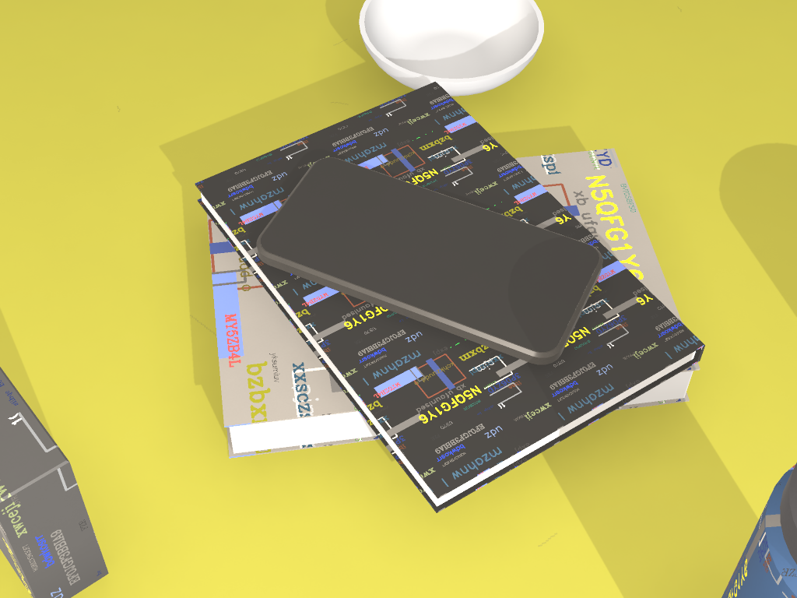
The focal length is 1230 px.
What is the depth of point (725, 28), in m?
0.742
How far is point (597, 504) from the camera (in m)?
0.530
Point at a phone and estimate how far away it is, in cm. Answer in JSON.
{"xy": [433, 258], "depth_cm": 55.8}
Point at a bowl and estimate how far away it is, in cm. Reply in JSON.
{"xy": [452, 41], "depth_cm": 72.3}
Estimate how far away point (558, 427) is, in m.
0.510
